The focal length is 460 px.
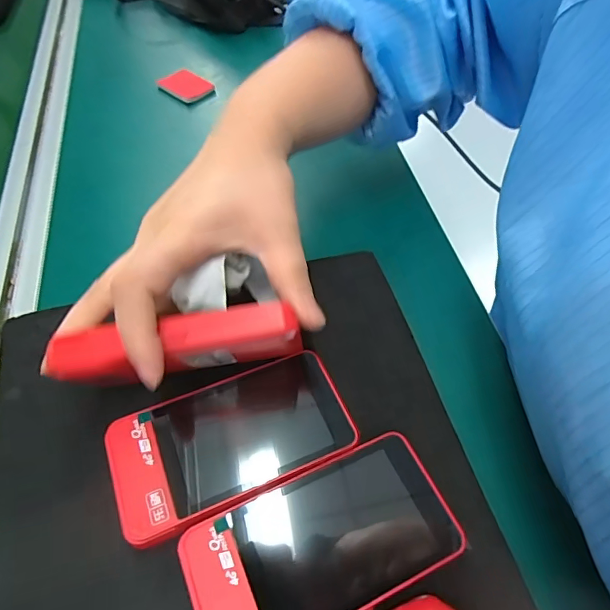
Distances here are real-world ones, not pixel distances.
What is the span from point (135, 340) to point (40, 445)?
0.104 meters

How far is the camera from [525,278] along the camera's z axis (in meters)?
0.196

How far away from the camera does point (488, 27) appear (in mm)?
274

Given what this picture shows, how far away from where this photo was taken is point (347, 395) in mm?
267

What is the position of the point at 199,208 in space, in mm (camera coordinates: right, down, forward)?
(-52, -48, 226)

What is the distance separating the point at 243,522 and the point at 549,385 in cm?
32.8

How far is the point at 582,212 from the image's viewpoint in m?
0.170

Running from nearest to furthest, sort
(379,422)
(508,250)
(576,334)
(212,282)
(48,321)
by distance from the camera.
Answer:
(576,334) → (508,250) → (212,282) → (379,422) → (48,321)

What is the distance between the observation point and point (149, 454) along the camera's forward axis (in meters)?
0.221

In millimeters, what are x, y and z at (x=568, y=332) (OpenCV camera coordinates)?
(95, 10, 163)

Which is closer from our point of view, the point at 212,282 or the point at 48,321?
the point at 212,282

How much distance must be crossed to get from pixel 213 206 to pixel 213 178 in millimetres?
20

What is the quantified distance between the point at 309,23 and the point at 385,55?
0.055 meters

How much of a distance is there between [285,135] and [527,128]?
0.124 meters

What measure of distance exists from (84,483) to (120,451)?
0.036 metres

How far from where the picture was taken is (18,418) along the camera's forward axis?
0.253 metres

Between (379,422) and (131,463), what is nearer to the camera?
(131,463)

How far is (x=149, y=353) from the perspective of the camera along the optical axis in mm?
198

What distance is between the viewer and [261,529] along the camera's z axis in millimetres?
414

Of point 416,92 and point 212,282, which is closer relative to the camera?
point 212,282

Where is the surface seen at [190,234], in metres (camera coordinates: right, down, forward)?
(-0.054, -0.033, 0.216)

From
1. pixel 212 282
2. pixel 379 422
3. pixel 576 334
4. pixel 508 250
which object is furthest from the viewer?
pixel 379 422

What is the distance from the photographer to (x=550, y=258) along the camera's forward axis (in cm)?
18.3
